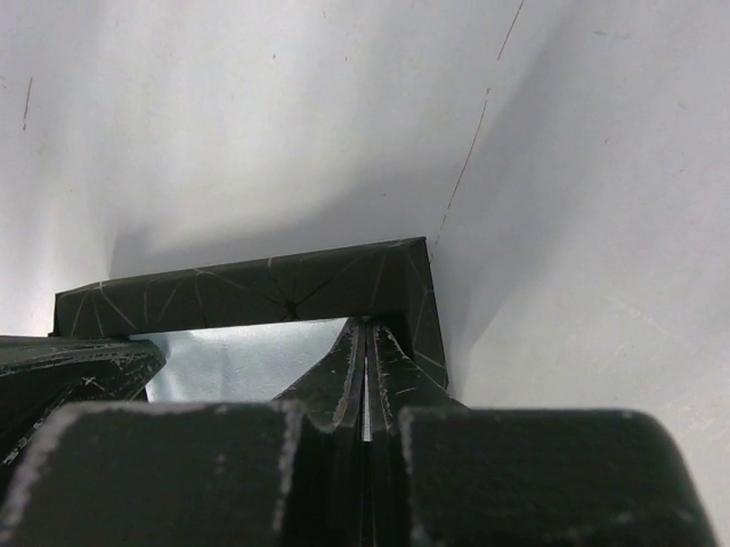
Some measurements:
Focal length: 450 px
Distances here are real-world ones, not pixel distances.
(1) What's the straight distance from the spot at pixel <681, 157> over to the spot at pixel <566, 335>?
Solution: 6.0 centimetres
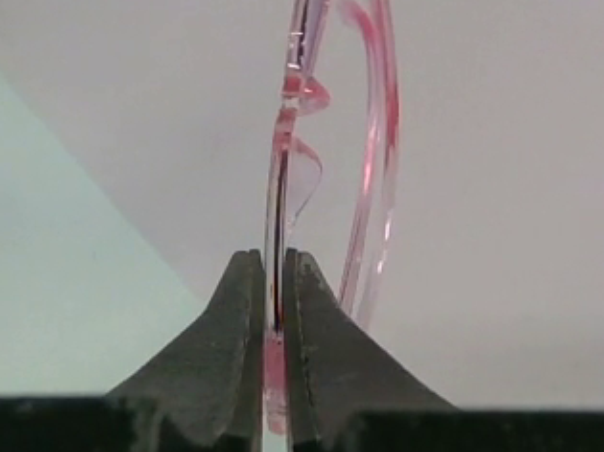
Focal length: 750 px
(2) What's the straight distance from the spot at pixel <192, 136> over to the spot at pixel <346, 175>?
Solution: 14.5 centimetres
